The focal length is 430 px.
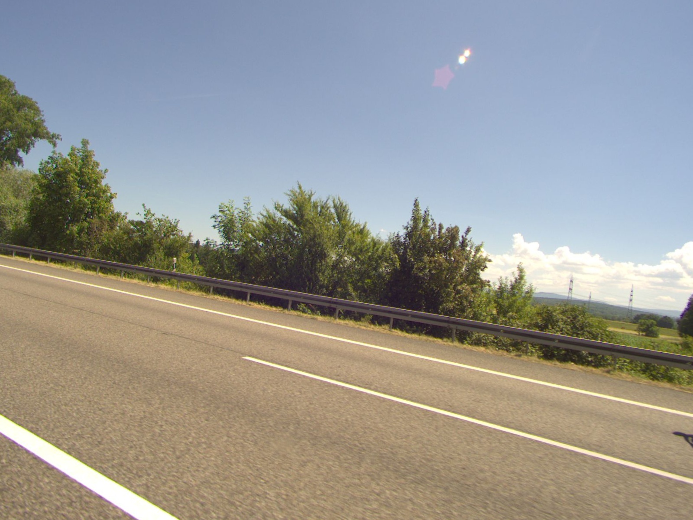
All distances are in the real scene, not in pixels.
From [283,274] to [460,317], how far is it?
25.0 ft

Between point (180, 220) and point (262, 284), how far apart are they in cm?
990

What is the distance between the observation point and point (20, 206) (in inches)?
1256

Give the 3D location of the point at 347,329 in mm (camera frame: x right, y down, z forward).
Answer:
(30, 2007, 12896)

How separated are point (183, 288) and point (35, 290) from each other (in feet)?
29.2

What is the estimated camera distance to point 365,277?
18.2 meters

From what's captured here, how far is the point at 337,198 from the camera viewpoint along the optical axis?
1979 cm

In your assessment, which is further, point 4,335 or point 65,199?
point 65,199

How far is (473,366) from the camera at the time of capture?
918 cm

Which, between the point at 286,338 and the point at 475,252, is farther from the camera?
the point at 475,252

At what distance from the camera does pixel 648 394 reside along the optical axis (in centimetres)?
884

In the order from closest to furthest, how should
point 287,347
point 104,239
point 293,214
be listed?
point 287,347 → point 293,214 → point 104,239

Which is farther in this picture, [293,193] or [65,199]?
[65,199]

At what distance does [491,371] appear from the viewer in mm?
8849

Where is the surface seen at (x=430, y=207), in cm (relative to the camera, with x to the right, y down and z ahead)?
(327, -199, 1711)

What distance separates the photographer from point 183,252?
80.1 feet

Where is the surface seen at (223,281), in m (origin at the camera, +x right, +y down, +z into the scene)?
(-5.77, 0.97, 19.69)

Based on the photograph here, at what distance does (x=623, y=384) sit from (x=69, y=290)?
50.2 feet

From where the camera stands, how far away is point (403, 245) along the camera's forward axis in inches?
658

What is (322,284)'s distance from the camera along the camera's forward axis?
17914 millimetres

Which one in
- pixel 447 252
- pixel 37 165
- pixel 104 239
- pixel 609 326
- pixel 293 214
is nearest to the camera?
pixel 609 326

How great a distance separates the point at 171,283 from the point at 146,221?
4.42 meters

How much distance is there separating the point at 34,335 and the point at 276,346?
403 cm
